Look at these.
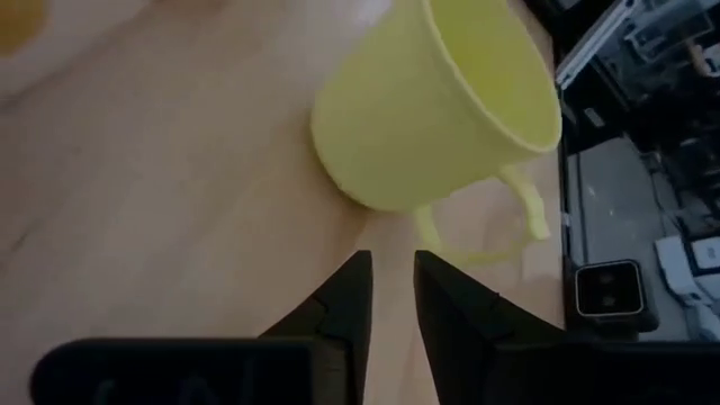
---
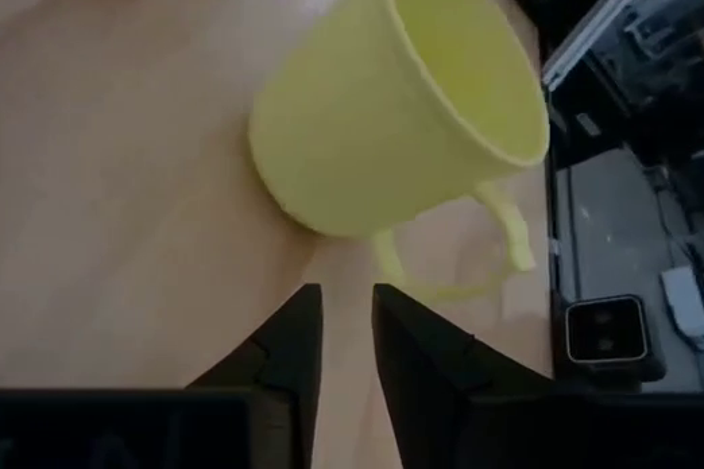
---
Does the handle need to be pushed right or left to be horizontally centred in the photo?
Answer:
left
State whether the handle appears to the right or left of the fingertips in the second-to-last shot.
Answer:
right
